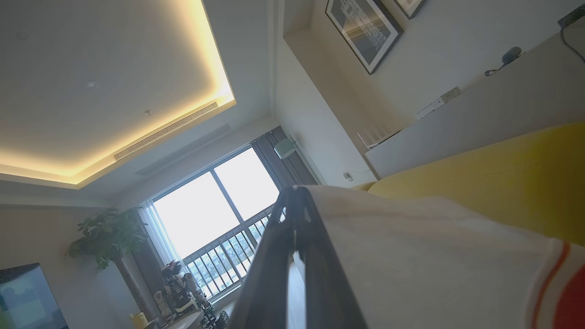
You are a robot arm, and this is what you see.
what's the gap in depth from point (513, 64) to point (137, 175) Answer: 2.61 metres.
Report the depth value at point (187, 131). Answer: 2.94 metres.
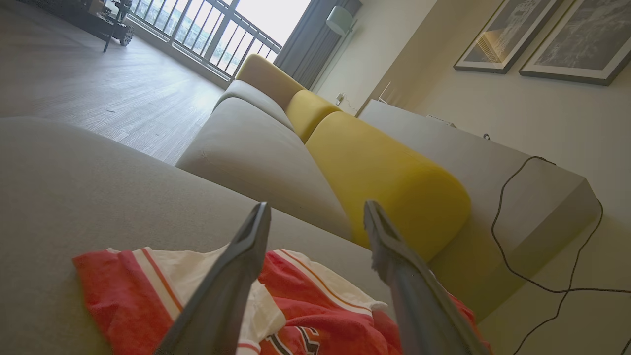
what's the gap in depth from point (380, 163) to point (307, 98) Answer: 1.25 metres.
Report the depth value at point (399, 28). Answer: 2.05 metres.
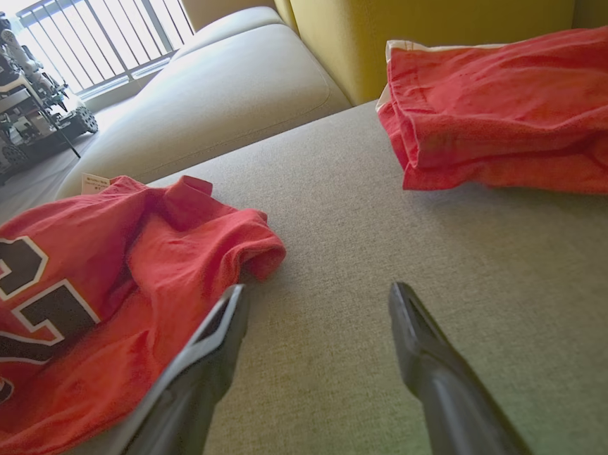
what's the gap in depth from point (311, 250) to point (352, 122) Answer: 0.14 metres.
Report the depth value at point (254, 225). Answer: 0.18 metres.
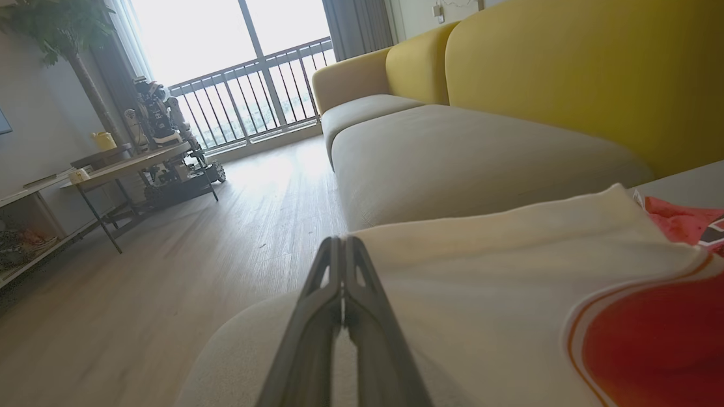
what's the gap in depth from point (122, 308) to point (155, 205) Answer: 1.33 metres.
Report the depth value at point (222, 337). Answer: 0.38 metres.
